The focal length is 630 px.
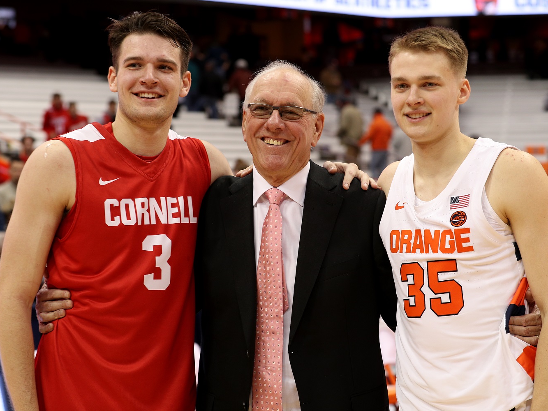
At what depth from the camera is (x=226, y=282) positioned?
2575 millimetres

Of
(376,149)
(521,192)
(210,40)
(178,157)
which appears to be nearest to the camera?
(521,192)

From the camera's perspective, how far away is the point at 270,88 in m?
2.61

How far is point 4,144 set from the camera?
11540 millimetres

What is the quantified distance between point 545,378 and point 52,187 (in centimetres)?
193

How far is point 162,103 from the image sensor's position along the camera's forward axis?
2590mm

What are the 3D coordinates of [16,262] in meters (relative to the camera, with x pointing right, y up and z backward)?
(-0.98, -0.22, -2.40)

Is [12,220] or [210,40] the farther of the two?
[210,40]

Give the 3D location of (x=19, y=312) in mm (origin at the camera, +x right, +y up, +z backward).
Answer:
(-972, -411, -2417)

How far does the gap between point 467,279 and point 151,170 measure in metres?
1.32

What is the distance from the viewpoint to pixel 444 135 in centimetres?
242

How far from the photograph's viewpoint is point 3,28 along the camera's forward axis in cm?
1924

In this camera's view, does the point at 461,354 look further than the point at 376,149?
No

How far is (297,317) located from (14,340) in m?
1.08

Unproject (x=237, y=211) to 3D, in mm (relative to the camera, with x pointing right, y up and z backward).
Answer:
(-153, -27, -2663)

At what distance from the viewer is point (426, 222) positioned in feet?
7.73

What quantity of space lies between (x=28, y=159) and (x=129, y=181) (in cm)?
39

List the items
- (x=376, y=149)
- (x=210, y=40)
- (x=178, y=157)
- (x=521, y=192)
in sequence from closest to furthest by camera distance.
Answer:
(x=521, y=192) < (x=178, y=157) < (x=376, y=149) < (x=210, y=40)

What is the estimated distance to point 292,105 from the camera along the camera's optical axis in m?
2.60

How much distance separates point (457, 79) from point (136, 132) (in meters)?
1.31

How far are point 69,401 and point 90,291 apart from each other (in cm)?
43

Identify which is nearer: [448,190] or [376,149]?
[448,190]

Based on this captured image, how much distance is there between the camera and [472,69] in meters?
23.2
